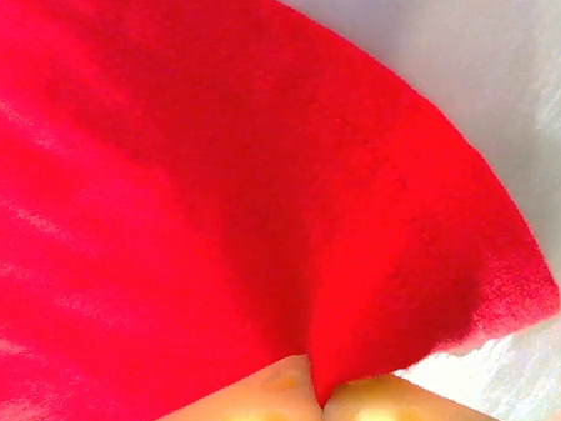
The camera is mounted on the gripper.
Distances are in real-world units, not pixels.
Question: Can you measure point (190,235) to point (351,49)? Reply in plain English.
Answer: My estimate is 4.8 centimetres.

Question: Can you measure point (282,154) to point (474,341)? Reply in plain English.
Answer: My estimate is 5.1 centimetres.

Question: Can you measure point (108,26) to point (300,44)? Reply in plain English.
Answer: My estimate is 3.5 centimetres.

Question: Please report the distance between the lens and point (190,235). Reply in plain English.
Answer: It's 10.0 centimetres away.

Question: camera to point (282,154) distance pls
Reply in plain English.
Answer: 8.8 centimetres, roughly.

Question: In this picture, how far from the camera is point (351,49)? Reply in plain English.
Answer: Somewhere near 7.9 centimetres.

